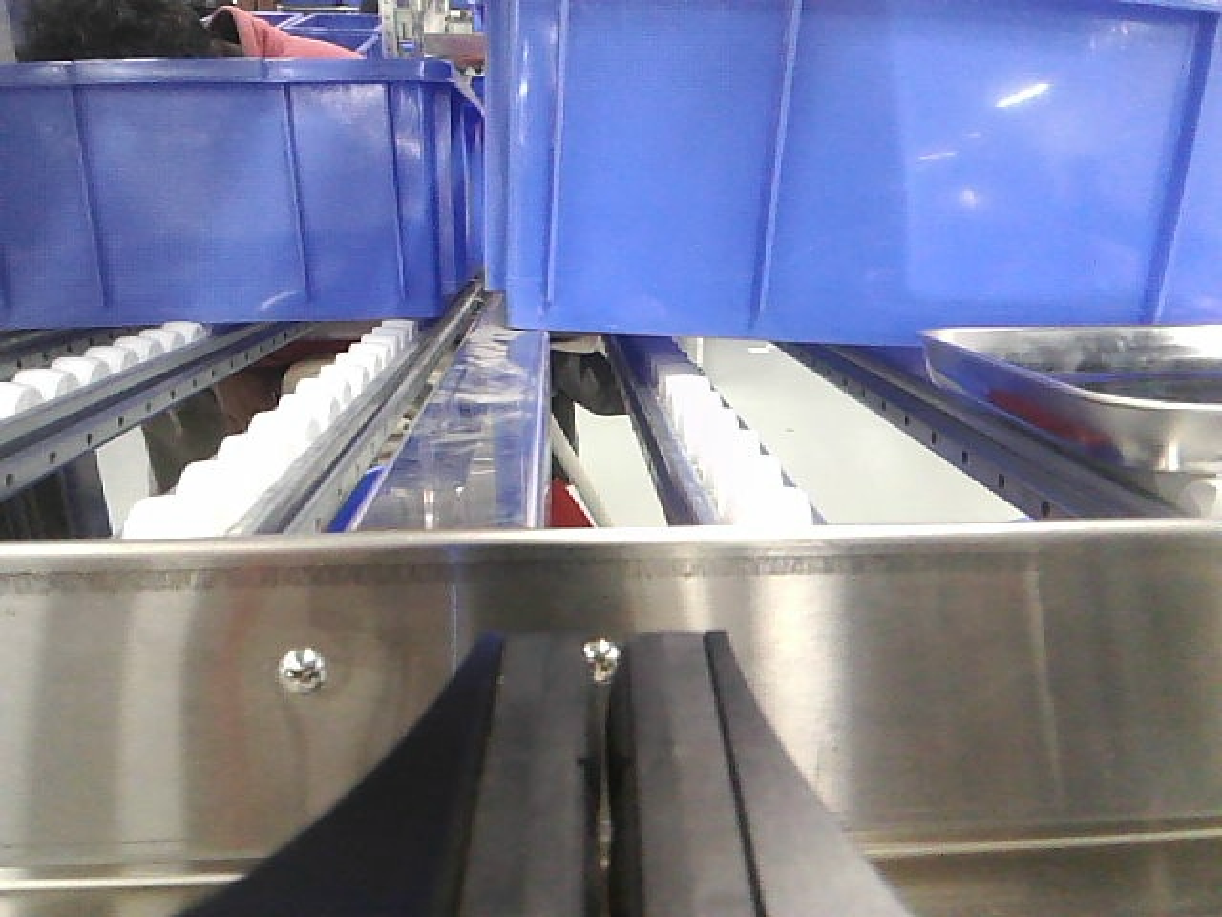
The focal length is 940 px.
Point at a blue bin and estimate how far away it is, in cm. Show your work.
Location: (176, 190)
Edge pixels: (225, 60), (228, 319)
Apparent span = √((228 − 225)² + (319 − 60)²) = 259 px
Actual span ≈ 17.0 cm
Distance = focal length × actual span / apparent span = 940 × 17.0 / 259 = 61.7 cm
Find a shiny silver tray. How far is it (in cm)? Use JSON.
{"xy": [1135, 411], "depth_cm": 29.1}
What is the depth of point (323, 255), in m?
0.66
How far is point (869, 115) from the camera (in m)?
0.44
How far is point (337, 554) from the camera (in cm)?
18.1
